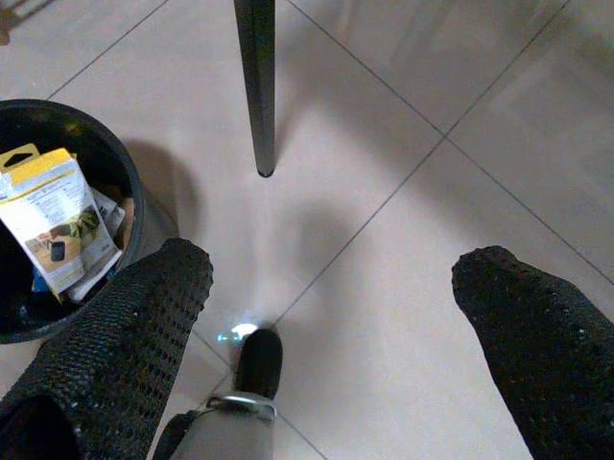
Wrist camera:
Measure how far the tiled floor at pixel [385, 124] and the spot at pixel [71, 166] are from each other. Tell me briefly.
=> ~50.5 centimetres
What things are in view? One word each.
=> Bin, box, leg, floor, gripper
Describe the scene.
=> A round black bin holding a white and yellow box and some other items stands on the left of a pale floor. A thin dark leg, like that of a table or chair, comes down at the top. Two black textured gripper fingers reach in from the lower corners, with a dark rounded object attached to a grey part between them.
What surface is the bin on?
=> A pale tiled floor
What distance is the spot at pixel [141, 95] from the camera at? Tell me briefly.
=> Somewhere near 70.4 centimetres.
